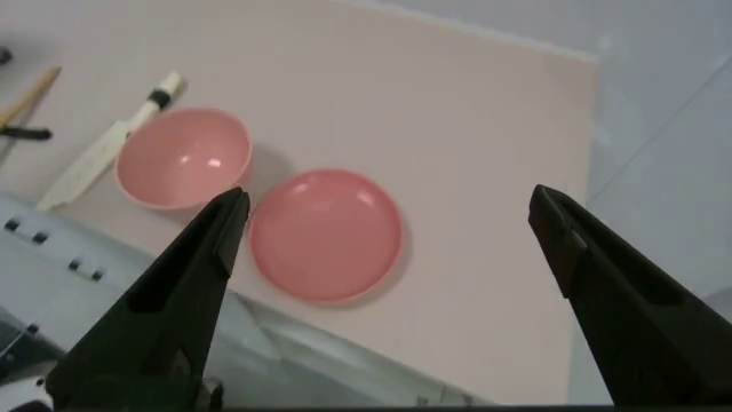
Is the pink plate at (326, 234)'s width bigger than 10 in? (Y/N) N
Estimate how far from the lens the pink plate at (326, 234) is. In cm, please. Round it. around 44 cm
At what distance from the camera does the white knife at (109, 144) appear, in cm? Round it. around 50 cm
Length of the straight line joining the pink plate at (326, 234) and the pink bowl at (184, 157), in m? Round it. around 0.21 m
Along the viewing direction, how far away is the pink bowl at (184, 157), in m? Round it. around 0.47 m
